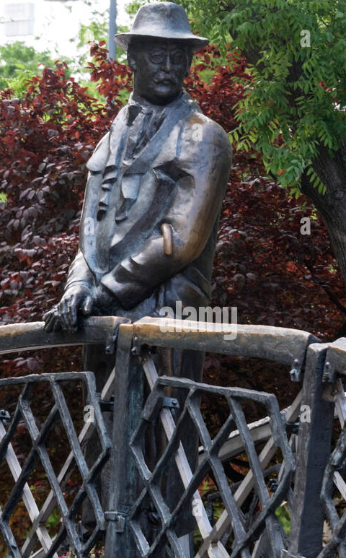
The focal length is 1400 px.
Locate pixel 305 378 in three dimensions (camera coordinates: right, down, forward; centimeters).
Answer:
(41, 31, 432)

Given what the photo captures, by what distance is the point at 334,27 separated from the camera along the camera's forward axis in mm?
9043

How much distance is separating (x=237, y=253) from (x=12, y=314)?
1.72 meters

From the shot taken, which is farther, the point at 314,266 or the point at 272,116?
the point at 314,266

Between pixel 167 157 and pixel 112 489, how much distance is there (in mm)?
1524

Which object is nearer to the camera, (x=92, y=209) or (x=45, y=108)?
(x=92, y=209)

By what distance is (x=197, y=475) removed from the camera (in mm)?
4724

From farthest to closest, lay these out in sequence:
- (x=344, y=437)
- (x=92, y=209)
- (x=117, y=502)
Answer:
(x=92, y=209) > (x=117, y=502) > (x=344, y=437)

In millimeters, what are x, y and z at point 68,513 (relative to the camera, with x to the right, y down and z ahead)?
(-402, 901, 5354)

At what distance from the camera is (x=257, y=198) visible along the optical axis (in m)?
10.8

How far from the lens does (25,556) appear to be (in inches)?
226

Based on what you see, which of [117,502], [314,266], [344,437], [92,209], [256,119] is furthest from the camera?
[314,266]

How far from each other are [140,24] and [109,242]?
97 centimetres

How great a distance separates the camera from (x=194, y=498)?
197 inches

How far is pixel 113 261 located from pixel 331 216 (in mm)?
3931

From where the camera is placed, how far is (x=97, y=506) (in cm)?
523

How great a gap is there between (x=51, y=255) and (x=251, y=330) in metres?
5.92

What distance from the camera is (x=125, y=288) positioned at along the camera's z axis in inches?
229

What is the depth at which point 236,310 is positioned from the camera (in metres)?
9.90

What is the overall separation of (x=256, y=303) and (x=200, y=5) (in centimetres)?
215

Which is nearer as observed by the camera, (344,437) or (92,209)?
(344,437)

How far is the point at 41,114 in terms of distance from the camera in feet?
38.4

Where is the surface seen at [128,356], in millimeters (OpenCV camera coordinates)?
(-168, 296, 5308)
